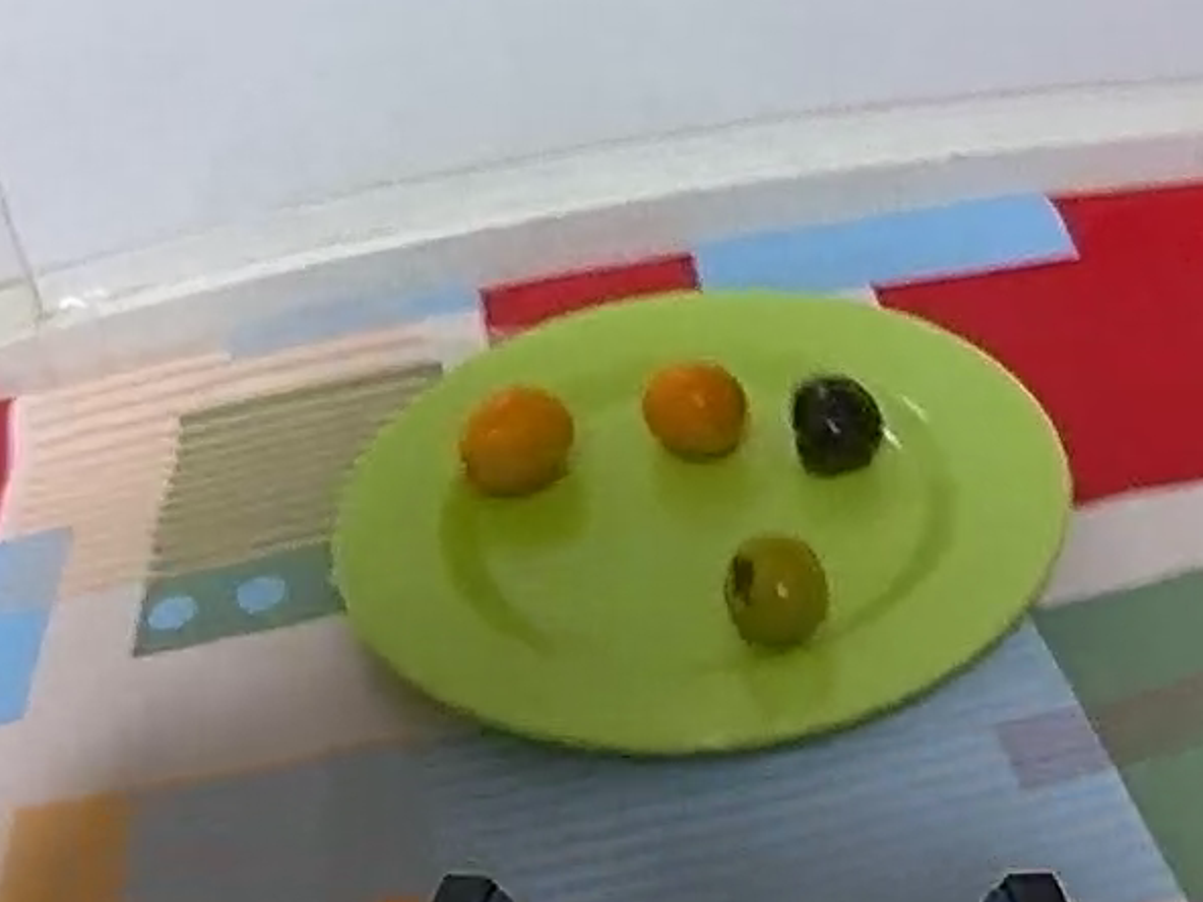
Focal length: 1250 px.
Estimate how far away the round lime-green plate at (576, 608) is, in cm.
36.6
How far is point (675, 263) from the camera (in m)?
0.48
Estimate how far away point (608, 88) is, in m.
0.46
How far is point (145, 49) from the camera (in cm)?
40.2
